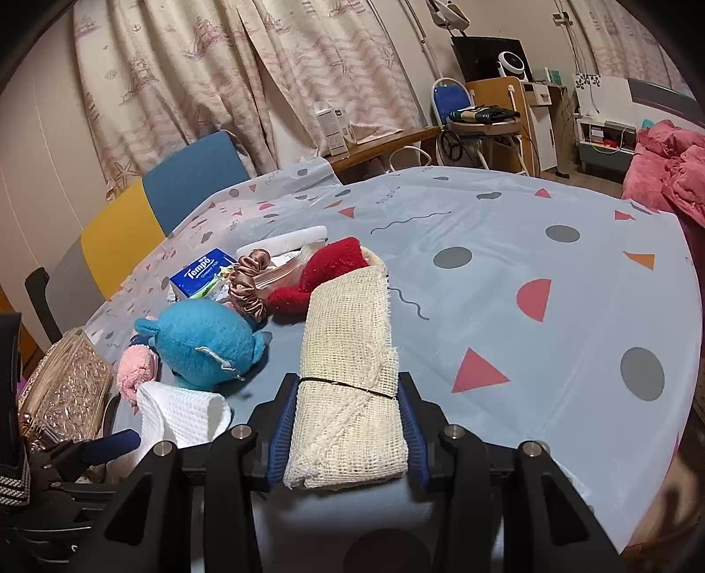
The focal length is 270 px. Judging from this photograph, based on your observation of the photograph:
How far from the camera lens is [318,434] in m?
0.089

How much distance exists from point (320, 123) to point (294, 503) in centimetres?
108.0

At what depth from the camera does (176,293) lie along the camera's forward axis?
263mm

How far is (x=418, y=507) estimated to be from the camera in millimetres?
77

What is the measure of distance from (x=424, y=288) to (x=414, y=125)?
1.287 m

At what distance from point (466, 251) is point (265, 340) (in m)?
0.170

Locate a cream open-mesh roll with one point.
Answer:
[348, 379]

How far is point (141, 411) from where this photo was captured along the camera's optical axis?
14.3 cm

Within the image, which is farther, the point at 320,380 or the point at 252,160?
the point at 252,160

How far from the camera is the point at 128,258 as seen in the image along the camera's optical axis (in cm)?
76.5

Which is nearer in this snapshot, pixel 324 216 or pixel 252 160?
pixel 324 216

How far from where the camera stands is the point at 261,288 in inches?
8.11

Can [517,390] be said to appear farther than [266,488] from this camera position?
Yes

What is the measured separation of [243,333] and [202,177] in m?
0.928

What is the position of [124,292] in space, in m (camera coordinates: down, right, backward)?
(-0.053, -0.794, -0.727)

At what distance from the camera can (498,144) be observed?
1318 mm

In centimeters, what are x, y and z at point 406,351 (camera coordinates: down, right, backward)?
(2.3, 3.3, -14.2)

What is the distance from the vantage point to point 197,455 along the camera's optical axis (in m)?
0.064
